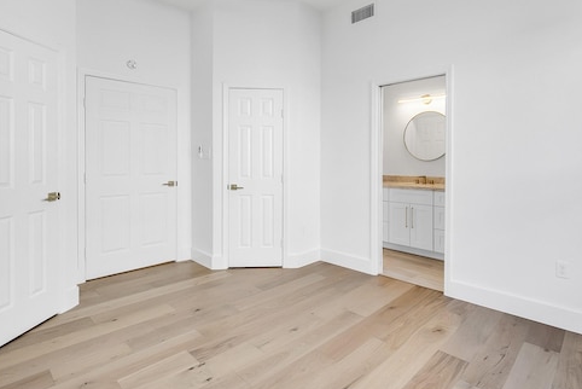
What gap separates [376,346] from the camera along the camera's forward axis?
2.36 meters

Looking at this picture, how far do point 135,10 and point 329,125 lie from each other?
2514 millimetres

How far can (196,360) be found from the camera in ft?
7.21

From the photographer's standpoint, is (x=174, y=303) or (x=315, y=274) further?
(x=315, y=274)

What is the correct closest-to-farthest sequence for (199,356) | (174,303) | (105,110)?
(199,356) < (174,303) < (105,110)

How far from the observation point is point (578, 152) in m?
2.46

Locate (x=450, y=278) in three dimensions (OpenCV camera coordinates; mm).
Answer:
(1462, 760, 3182)

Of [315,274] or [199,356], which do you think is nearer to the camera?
[199,356]

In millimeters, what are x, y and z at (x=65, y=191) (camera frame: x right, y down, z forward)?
(-1829, -29, 2819)

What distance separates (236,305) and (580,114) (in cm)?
303

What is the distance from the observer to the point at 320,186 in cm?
431

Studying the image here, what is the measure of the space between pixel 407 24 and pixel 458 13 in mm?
487

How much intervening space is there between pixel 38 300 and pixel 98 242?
109cm

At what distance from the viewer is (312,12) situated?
13.3 ft

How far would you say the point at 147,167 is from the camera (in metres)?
3.95

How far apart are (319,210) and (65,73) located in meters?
2.94

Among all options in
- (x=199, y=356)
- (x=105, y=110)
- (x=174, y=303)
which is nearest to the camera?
(x=199, y=356)

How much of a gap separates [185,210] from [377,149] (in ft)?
7.95

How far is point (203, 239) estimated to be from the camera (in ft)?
13.6

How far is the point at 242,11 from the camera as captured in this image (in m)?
3.81

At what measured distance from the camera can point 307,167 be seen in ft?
13.7

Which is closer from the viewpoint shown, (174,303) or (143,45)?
(174,303)

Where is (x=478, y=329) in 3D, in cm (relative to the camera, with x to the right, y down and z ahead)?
(138, 99, 258)
